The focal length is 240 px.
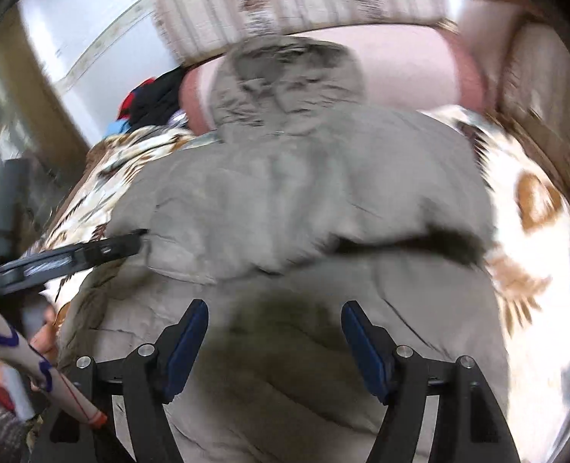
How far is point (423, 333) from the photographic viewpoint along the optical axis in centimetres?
12.8

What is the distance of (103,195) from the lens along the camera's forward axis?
51.6cm

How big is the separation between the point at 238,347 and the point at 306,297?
6.6cm

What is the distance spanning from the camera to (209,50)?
45.7 cm

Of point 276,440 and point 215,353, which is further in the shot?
point 215,353

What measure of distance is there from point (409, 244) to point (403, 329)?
0.078 metres

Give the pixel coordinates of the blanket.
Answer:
[538, 215]

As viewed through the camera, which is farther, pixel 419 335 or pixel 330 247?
pixel 330 247

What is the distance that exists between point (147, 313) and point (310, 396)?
0.178 m

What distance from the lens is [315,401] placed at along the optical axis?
12.1 centimetres

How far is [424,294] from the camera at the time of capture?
0.145 m

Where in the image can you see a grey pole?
[7, 203]

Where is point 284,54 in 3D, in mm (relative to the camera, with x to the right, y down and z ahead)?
(4, -355, 373)

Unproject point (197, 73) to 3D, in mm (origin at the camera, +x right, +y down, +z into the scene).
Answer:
(-232, -437, 504)

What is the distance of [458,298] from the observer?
130 millimetres

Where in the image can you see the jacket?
(297, 192)

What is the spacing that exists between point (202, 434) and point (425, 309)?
0.183m

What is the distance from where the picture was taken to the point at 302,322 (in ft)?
0.539

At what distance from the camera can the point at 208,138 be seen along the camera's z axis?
49.0 cm

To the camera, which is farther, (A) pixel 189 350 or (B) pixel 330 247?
(B) pixel 330 247
